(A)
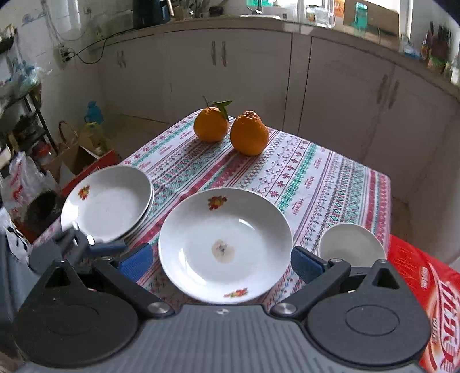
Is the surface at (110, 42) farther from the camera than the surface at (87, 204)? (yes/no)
Yes
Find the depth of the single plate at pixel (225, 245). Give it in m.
Somewhere near 0.306m.
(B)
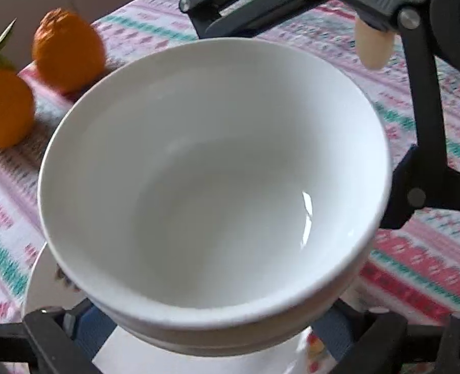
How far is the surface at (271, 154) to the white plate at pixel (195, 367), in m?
approx 0.119m
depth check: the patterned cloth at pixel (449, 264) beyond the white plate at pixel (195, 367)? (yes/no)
Yes
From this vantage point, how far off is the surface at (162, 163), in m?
The camera is 0.148m from the surface at (162, 163).
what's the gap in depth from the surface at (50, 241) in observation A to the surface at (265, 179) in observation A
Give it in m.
Roughly 0.228m.
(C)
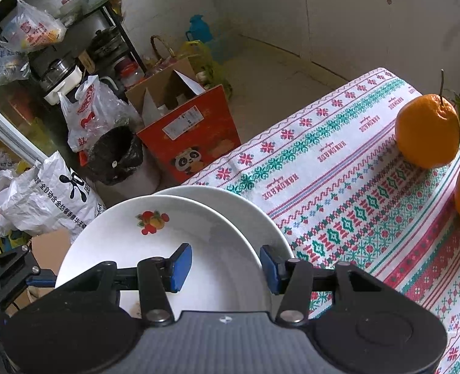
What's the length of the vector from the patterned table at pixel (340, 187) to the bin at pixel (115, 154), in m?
Roughly 0.918m in a straight line.
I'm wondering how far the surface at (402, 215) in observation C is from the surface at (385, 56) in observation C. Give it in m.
It comes to 0.821m.
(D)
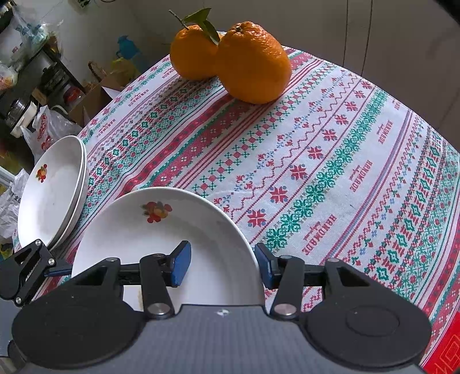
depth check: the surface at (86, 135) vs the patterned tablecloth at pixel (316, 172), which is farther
My answer is the surface at (86, 135).
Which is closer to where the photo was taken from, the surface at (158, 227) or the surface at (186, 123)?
Pretty sure it's the surface at (158, 227).
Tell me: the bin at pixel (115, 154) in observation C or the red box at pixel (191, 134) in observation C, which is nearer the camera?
I'd say the red box.
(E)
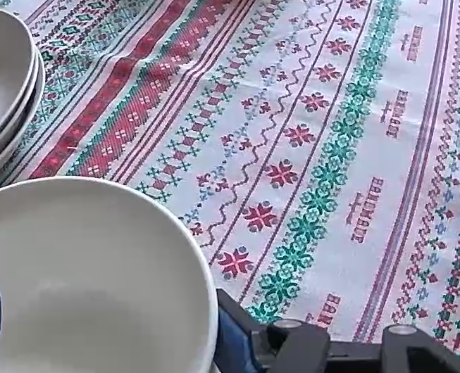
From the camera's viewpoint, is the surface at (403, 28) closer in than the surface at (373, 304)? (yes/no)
No
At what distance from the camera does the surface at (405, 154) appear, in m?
0.275m from the camera.
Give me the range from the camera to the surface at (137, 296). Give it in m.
I'd estimate 0.152m.
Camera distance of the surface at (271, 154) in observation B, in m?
Its depth is about 0.149m.
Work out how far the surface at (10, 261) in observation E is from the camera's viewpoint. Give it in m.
Maybe 0.159m.
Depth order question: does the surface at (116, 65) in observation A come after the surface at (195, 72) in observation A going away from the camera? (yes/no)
Yes
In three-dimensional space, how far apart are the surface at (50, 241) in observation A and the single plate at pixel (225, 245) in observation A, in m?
They're about 0.234m apart.
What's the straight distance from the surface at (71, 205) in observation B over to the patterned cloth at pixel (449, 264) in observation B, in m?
Looks like 0.234m.
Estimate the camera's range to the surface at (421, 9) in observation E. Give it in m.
0.353m or so.
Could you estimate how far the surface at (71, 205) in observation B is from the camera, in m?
I'd estimate 0.112m.
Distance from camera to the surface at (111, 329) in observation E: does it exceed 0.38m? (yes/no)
No
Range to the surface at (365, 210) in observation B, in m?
About 0.095m from the camera.
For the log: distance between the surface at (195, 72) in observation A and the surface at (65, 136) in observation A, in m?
About 1.144m.
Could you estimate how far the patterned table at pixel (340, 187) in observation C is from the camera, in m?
The patterned table at pixel (340, 187) in observation C sits about 0.200m away.
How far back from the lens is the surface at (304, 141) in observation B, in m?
Around 0.142m.
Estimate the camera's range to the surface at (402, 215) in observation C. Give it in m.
The depth is 0.168m.
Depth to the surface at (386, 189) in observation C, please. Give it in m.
0.186m or so.
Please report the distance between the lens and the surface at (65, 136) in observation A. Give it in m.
Estimated at 1.313m.
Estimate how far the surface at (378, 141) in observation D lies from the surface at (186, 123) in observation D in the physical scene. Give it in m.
0.214m or so.
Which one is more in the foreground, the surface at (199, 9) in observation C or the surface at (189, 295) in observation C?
Looks like the surface at (189, 295) in observation C.
